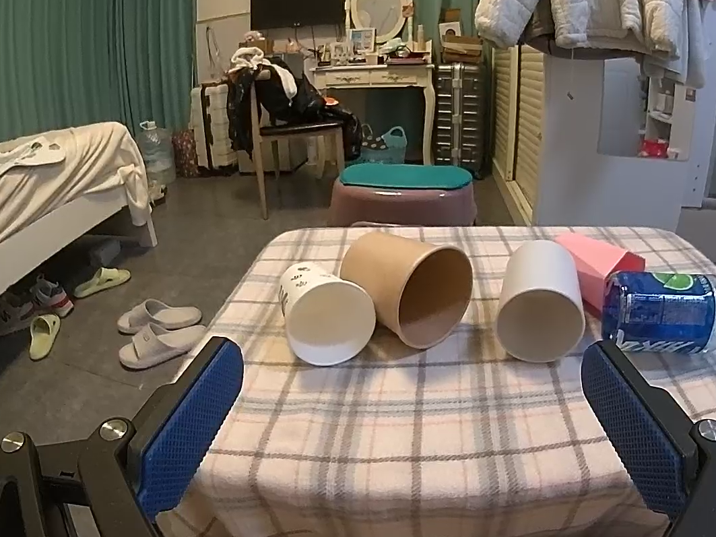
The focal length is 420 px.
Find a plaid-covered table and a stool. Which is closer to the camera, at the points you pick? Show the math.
Plaid-covered table: at (427, 437), depth ≈ 24.8 cm
Stool: at (403, 195), depth ≈ 87.7 cm
Compare the depths: 24.8 < 87.7
Answer: plaid-covered table
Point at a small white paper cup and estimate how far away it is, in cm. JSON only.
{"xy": [326, 316], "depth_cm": 30.6}
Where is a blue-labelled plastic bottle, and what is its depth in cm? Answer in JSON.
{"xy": [666, 312], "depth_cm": 27.9}
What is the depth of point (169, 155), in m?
2.572
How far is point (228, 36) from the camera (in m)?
2.714
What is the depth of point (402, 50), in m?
2.355
